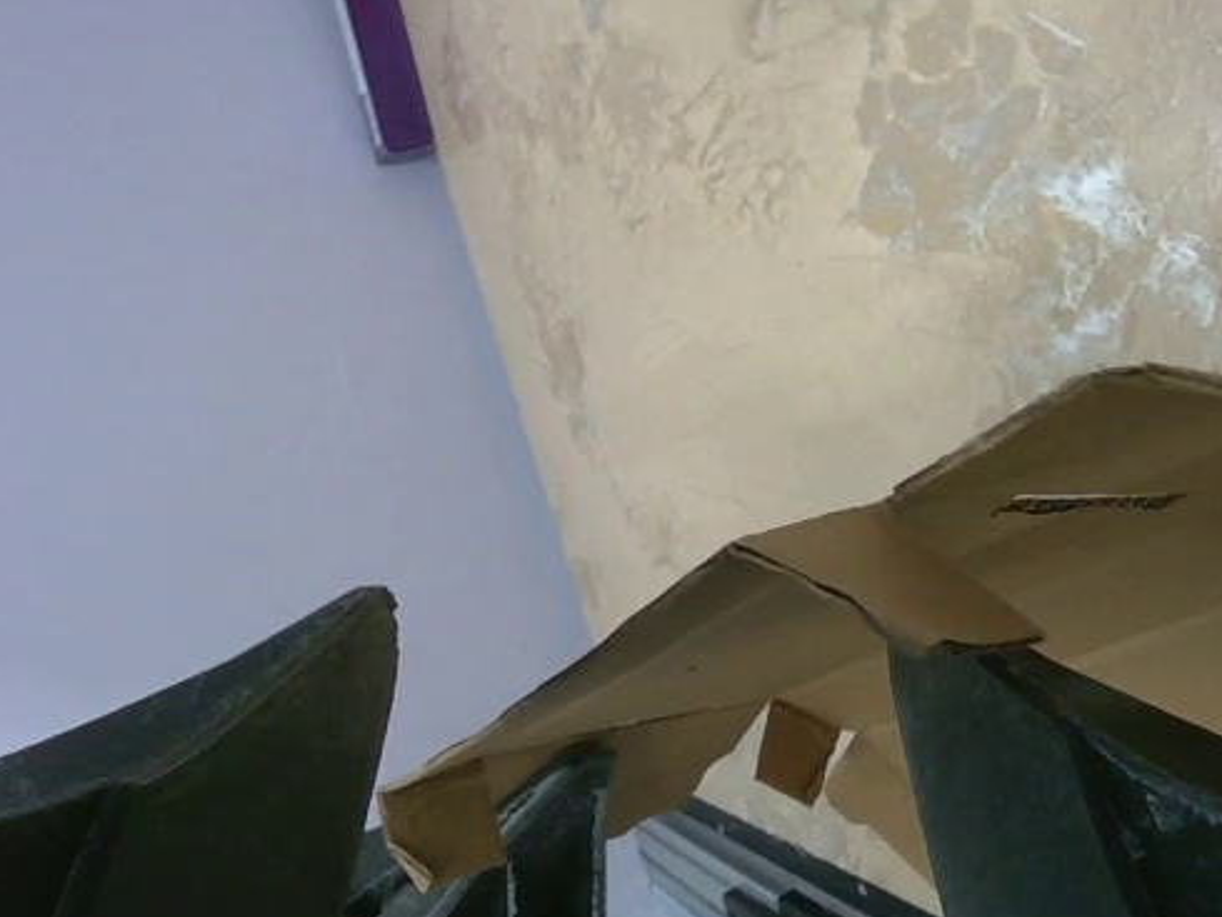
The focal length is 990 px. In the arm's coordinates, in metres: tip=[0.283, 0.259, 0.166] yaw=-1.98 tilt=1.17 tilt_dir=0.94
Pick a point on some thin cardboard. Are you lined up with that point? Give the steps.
Thin cardboard: pixel (1103, 530)
Where the gripper would land if lowered vertically: (709, 585)
Gap right in the image ≈ 0.016 m
Gap up in the image ≈ 0.001 m
Image right, in the arm's axes = (cos(yaw), sin(yaw)) = (cos(-1.98), sin(-1.98)) = (-0.398, -0.917)
Image up, in the arm's axes = (-sin(yaw), cos(yaw)) = (0.917, -0.398)
Move = gap right · image right + gap up · image up = 0.016 · (-0.398, -0.917) + 0.001 · (0.917, -0.398) = (-0.005, -0.015) m
Goal = tip + move = (0.283, 0.259) + (-0.005, -0.015) = (0.278, 0.244) m
Distance to move = √((-0.005)² + (-0.015)²) = 0.016 m
Lined up (within 0.02 m)? 0.016 < 0.02, so yes
